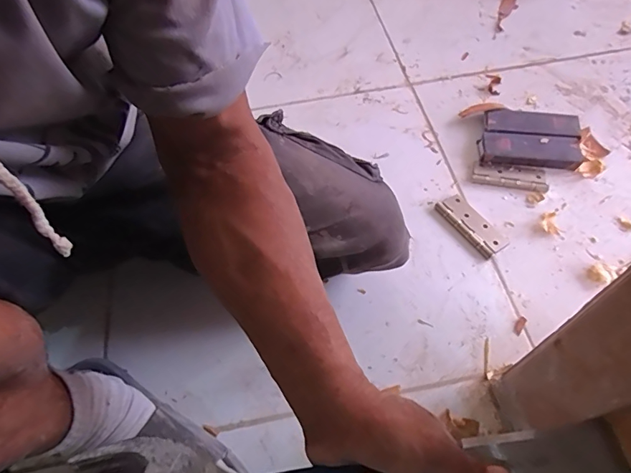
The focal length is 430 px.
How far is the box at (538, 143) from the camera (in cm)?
65.6
